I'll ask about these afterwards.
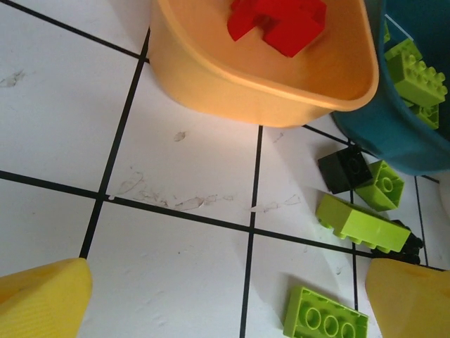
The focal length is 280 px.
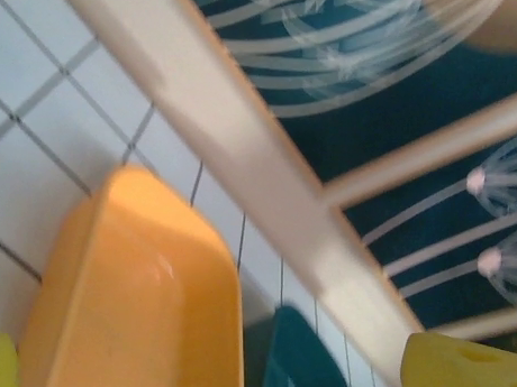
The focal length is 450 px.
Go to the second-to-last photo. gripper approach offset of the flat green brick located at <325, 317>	53mm.
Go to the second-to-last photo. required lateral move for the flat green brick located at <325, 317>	Right.
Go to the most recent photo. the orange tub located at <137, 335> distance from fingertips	277mm.
